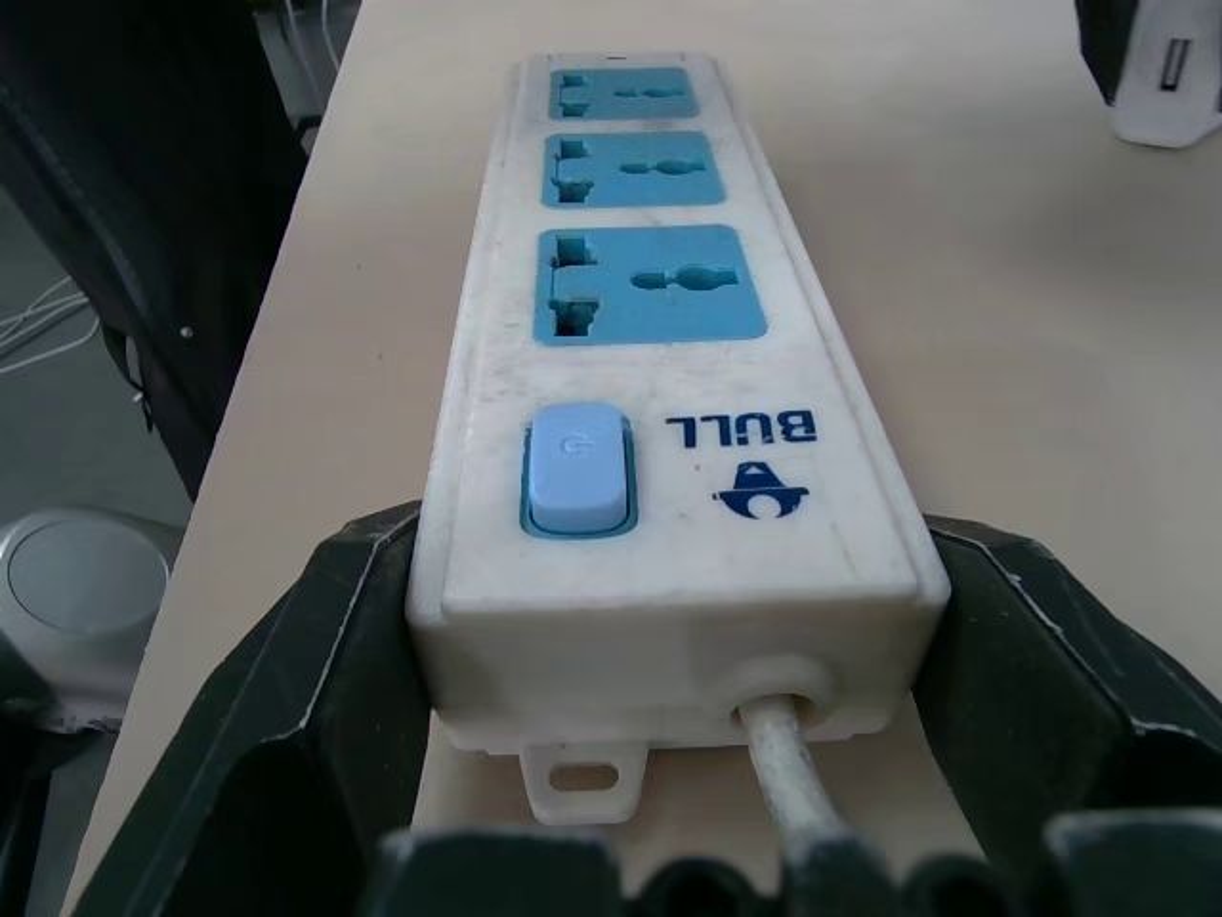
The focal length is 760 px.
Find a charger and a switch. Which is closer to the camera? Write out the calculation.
Charger: pixel (1165, 86), depth ≈ 19.1 cm
Switch: pixel (575, 470), depth ≈ 8.1 cm
Compare the depths: 8.1 < 19.1
Answer: switch
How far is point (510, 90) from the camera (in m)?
0.17
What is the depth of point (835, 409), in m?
0.09
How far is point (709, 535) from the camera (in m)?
0.08
